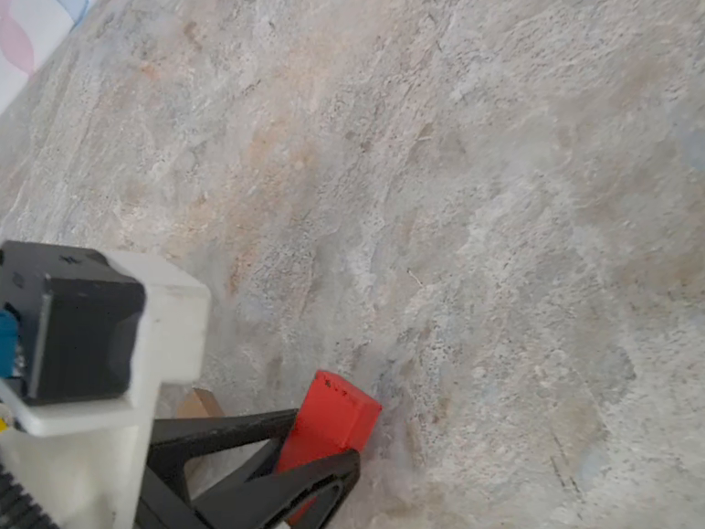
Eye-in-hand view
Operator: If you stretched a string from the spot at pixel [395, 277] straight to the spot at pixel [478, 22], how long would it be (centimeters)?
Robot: ~12.0 centimeters
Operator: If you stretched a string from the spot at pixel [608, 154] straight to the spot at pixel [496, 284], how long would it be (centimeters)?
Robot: ~6.6 centimeters
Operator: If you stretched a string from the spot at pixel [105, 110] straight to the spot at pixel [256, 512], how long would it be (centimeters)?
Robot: ~37.0 centimeters
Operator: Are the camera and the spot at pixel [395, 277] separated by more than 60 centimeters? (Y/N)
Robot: N
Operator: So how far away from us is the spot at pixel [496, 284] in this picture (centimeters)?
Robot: Somewhere near 26.4 centimeters.
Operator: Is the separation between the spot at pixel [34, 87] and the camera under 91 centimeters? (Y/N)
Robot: Y
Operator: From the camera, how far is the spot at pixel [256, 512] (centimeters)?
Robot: 19.8 centimeters.
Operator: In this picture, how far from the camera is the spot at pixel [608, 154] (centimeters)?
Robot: About 25.2 centimeters from the camera.
